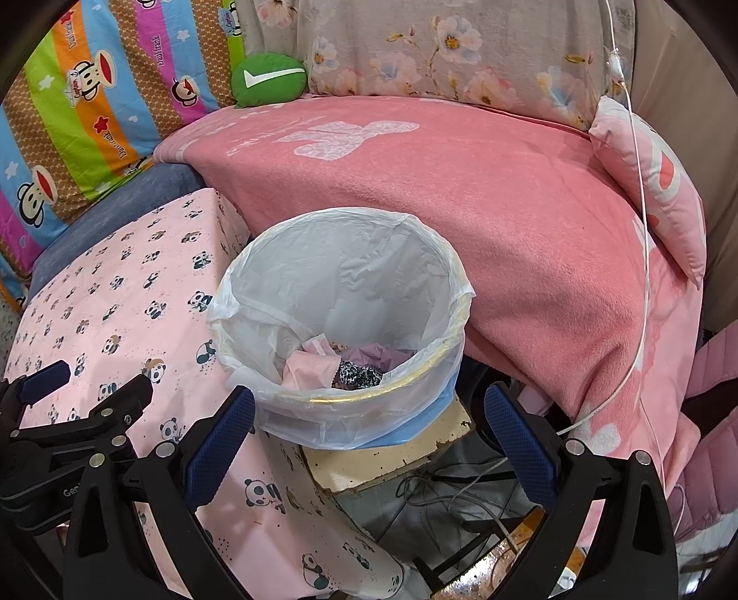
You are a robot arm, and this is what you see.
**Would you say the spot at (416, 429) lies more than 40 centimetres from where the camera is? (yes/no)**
No

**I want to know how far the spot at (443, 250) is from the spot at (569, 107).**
Close to 73.9 centimetres.

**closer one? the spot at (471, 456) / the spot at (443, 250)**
The spot at (443, 250) is closest.

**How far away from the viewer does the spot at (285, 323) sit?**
It's about 38.1 centimetres away.

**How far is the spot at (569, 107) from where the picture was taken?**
50.1 centimetres from the camera.

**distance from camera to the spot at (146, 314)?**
I'd estimate 26.2 centimetres.

